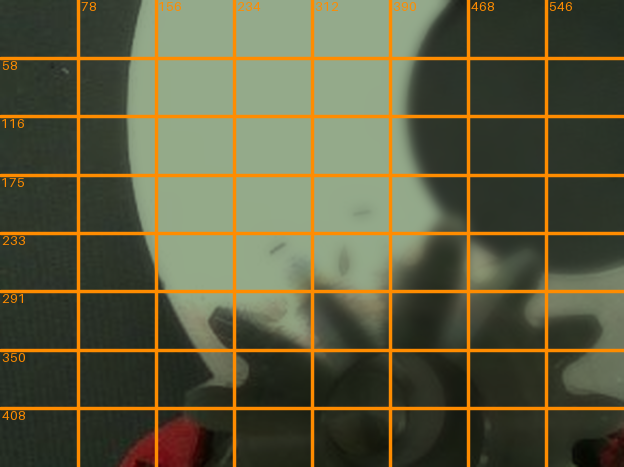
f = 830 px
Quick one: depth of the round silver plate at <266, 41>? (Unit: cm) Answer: 13.3
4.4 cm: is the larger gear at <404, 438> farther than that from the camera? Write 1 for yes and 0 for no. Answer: 1
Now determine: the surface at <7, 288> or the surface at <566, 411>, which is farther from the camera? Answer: surface at <7, 288>
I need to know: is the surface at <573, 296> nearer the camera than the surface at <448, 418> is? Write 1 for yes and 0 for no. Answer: 0
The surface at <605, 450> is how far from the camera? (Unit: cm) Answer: 8.2
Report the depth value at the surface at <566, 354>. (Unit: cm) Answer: 8.3
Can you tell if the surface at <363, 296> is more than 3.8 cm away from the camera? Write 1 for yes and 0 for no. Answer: 1
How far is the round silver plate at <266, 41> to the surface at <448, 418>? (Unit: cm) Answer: 7.4
